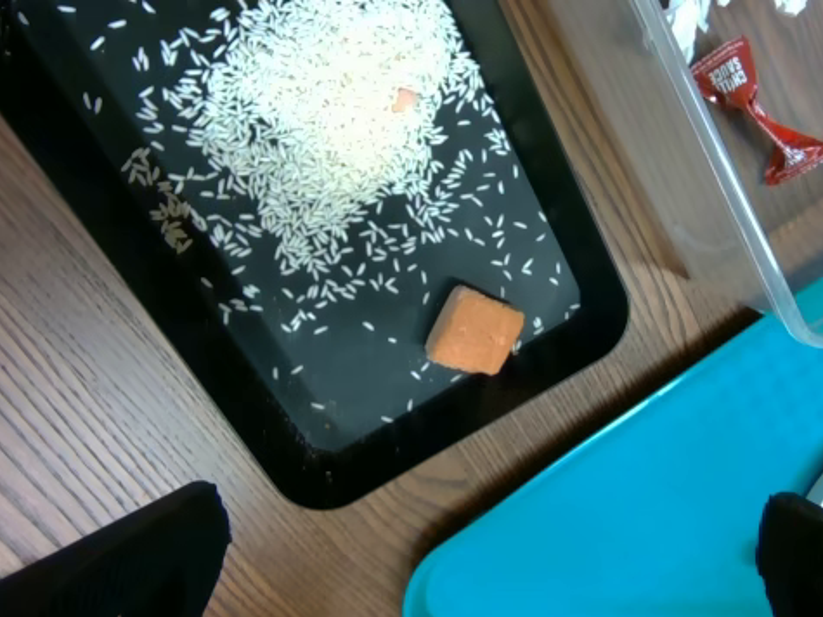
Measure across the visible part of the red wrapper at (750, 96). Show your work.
Actual span ≈ 8.0 cm
Edge pixels: (717, 49), (805, 172)
Apparent span = √((805 - 717)² + (172 - 49)²) = 151 px
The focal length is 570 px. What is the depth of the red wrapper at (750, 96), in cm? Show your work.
Distance = focal length × actual span / apparent span = 570 × 8.0 / 151 = 30.2 cm
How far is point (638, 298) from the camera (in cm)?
31.7
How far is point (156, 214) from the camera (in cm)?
25.3
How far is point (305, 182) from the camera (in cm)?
26.3
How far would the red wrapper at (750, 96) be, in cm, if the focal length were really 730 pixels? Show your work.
Distance = focal length × actual span / apparent span = 730 × 8.0 / 151 = 38.7 cm
